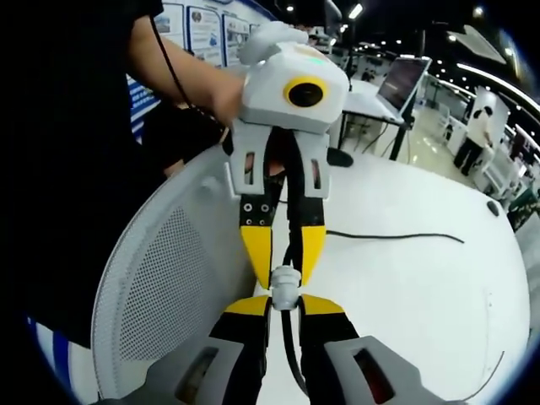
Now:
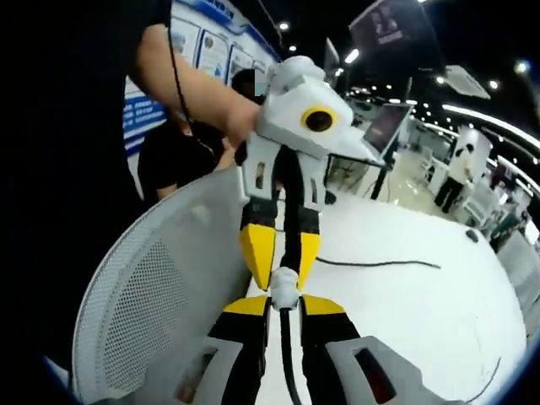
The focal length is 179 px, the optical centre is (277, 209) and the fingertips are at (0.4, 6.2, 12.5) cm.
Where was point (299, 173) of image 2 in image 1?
[298, 155]
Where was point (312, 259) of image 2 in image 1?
[318, 251]
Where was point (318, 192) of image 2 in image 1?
[321, 174]
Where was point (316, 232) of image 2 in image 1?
[320, 223]
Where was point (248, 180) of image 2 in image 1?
[236, 177]
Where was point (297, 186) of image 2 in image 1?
[296, 172]
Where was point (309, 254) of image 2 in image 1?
[313, 247]
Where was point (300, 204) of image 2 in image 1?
[301, 193]
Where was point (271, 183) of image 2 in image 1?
[263, 175]
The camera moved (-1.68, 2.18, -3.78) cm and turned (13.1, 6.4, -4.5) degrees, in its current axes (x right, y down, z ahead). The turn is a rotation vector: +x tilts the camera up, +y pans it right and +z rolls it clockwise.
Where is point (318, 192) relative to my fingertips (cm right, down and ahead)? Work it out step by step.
In image 1: (321, 174)
Lens distortion: small
Without the rotation = (321, 174) rotated by (-13.1, -6.4, 4.5) degrees = (301, 218)
Disparity in y = 218 - 192 = 26 px
Pixels from centre = 218 - 209 = 9 px
Depth = (focal length * move down - pixels from centre * move ahead) / disparity = (179 * 2.18 - 9 * (-3.78)) / 26 = (390.22 - (-34.02)) / 26 = 424.24 / 26 = 16.3 cm
Right of the camera = (x - centre x) * depth / focal length = (318 - 277) * 16.3 / 179 = 3.7 cm
Down from the camera = (y - centre y) * depth / focal length = (192 - 209) * 16.3 / 179 = -1.5 cm
From the fingertips = (right, down, depth) - fingertips = (3.7, -1.5, 16.3) - (0.4, 6.2, 12.5) = (3.3, -7.7, 3.8) cm
Between the fingers? no
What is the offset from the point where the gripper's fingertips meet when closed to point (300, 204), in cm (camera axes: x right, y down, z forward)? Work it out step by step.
In image 1: (301, 193)
Lens distortion: small
Without the rotation = (301, 193) rotated by (-13.1, -6.4, 4.5) degrees = (280, 235)
Disparity in y = 235 - 204 = 31 px
Pixels from centre = 235 - 209 = 26 px
Depth = (focal length * move down - pixels from centre * move ahead) / disparity = (179 * 2.18 - 26 * (-3.78)) / 31 = (390.22 - (-98.28)) / 31 = 488.5 / 31 = 15.8 cm
Right of the camera = (x - centre x) * depth / focal length = (300 - 277) * 15.8 / 179 = 2.0 cm
Down from the camera = (y - centre y) * depth / focal length = (204 - 209) * 15.8 / 179 = -0.4 cm
From the fingertips = (right, down, depth) - fingertips = (2.0, -0.4, 15.8) - (0.4, 6.2, 12.5) = (1.6, -6.6, 3.3) cm
Between the fingers? no
